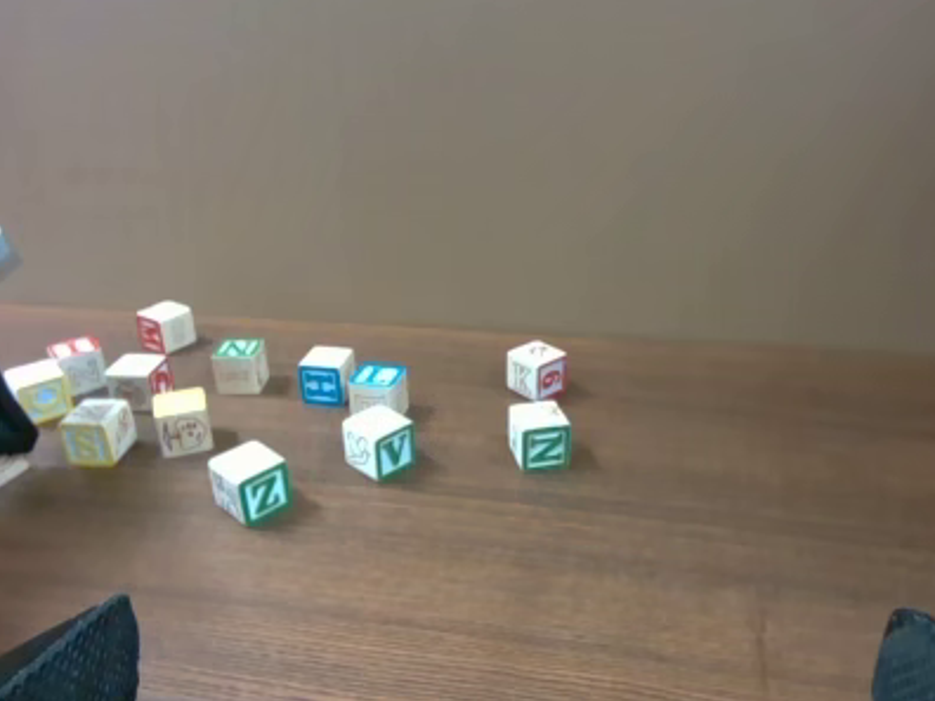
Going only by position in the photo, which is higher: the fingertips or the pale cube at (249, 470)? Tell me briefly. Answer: The pale cube at (249, 470) is higher in the photo.
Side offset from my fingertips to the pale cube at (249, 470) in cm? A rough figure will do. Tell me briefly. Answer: Close to 14 cm left.
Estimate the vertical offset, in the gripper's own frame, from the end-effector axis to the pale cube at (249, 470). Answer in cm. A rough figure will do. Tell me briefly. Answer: The gripper should go 15 cm down.
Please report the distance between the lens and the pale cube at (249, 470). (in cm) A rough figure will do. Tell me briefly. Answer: I'd say 41 cm.
